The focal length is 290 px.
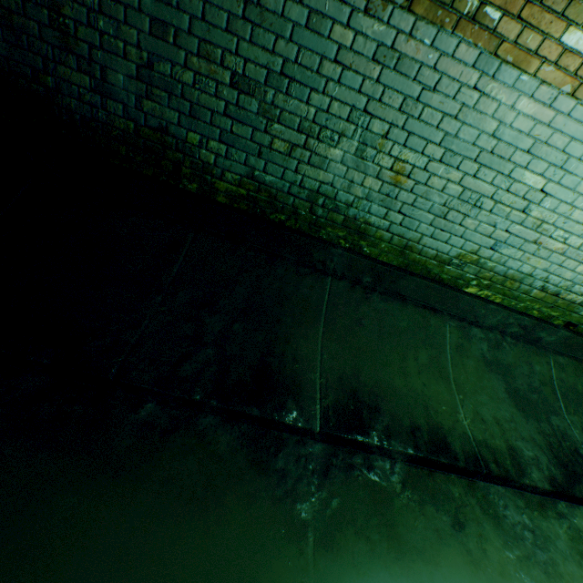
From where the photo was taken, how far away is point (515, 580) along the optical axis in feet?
5.45

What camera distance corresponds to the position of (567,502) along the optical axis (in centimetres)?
222

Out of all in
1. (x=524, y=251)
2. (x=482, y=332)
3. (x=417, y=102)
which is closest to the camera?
(x=417, y=102)

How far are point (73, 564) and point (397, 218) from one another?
2.82 metres

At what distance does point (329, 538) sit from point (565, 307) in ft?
10.4

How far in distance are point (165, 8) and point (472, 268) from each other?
3087mm

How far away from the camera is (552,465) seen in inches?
89.6

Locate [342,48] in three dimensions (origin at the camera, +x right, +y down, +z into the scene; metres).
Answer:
(0.33, -1.57, 1.88)

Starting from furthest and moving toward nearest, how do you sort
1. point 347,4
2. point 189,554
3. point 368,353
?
point 368,353
point 347,4
point 189,554

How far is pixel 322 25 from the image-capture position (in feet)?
5.98

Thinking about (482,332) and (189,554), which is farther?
(482,332)

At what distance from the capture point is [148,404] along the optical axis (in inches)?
67.4

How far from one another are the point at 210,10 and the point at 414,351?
2886 millimetres

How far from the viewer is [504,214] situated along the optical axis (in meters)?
2.45

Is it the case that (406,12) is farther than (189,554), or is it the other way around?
(406,12)

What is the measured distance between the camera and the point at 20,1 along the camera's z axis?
184cm

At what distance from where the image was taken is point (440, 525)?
176 cm

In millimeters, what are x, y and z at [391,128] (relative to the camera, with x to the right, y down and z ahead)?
(730, -1190, 2133)

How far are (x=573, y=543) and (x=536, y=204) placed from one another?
8.05 ft

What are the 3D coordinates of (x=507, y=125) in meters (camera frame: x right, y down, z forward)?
(1.54, -1.18, 2.08)

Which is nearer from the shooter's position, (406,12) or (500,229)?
(406,12)

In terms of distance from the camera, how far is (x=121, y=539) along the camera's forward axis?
1.24 meters

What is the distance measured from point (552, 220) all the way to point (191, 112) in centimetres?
304
